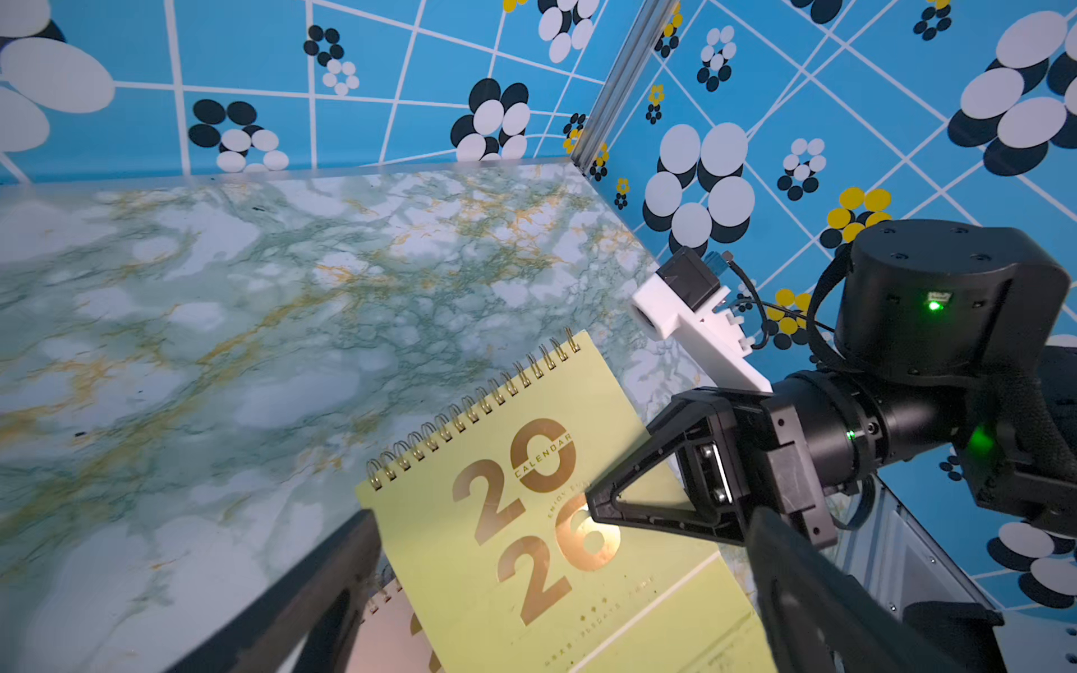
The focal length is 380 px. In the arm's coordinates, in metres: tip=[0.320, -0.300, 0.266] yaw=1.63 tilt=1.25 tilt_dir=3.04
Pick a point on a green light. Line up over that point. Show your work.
Green light: pixel (935, 304)
Going straight down, the gripper lands at: (434, 607)
Offset right in the image ≈ 0.155 m
Offset up in the image ≈ 0.087 m
Image right, in the arm's axes = (cos(yaw), sin(yaw)) = (cos(1.63), sin(1.63)) = (-0.059, 0.998)
Image up, in the arm's axes = (-sin(yaw), cos(yaw)) = (-0.998, -0.059)
Move = offset right × image right + offset up × image up = 0.155 × (-0.059, 0.998) + 0.087 × (-0.998, -0.059) = (-0.096, 0.150) m
Target = tip + move = (0.320, -0.300) + (-0.096, 0.150) = (0.224, -0.150) m
Length of the move = √((-0.096)² + 0.150²) = 0.178 m
Lined up before moving (within 0.02 m)? 0.178 ≥ 0.02, so no
